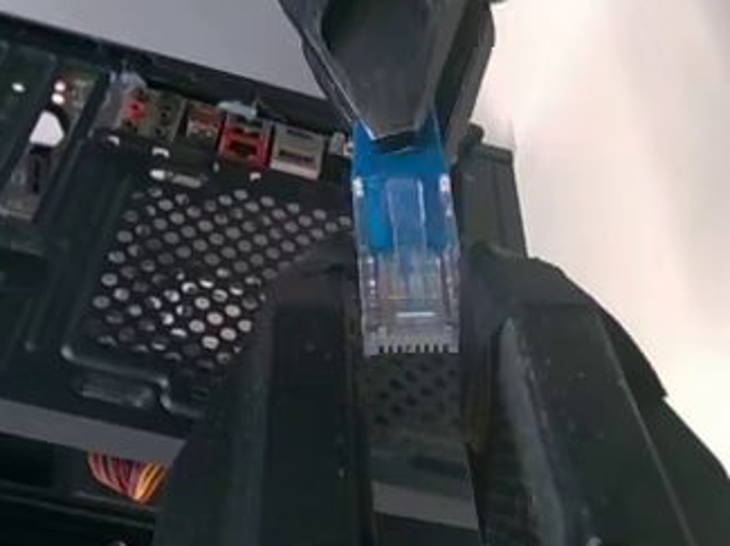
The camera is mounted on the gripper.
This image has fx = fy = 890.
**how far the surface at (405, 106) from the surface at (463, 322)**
2.6 cm

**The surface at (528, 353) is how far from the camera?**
7.5 cm

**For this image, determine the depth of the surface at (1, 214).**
29.5 cm

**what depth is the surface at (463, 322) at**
8.6 cm

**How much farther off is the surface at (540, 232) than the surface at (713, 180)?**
11.6 cm

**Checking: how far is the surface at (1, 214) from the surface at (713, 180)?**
22.3 cm

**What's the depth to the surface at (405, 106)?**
9.7 cm

